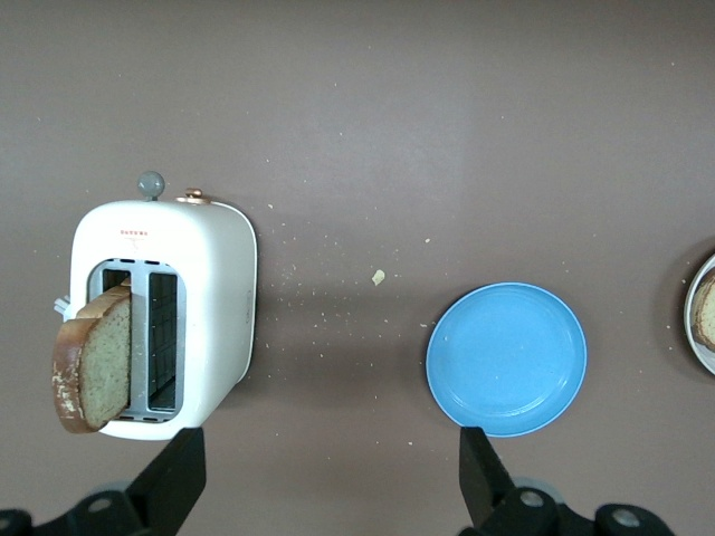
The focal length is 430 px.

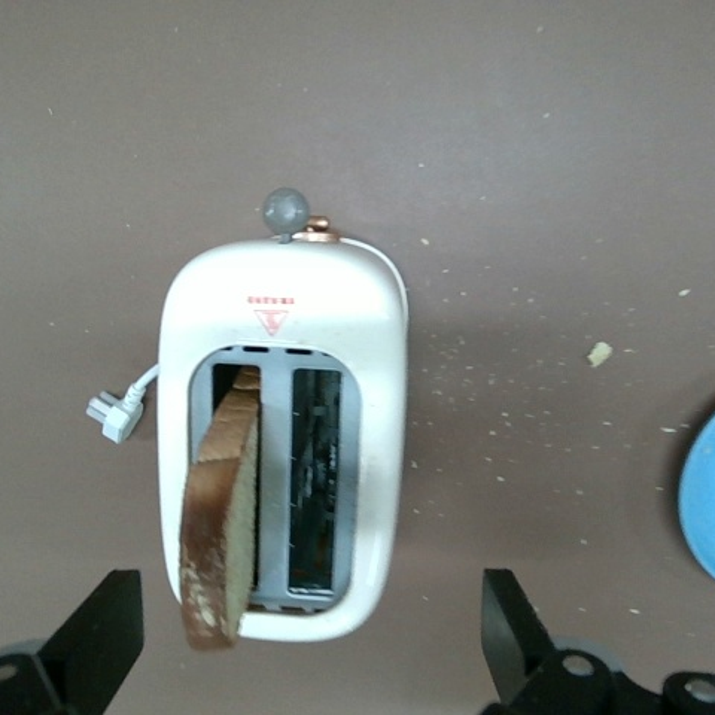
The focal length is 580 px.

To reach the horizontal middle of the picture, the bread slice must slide right.
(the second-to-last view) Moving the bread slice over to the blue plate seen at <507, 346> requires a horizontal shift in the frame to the right.
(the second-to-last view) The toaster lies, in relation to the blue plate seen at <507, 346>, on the left side of it in the image.
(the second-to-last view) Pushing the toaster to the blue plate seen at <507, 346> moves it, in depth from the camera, farther
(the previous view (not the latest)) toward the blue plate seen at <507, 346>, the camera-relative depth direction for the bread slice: farther
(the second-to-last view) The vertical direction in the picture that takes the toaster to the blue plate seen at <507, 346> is down.
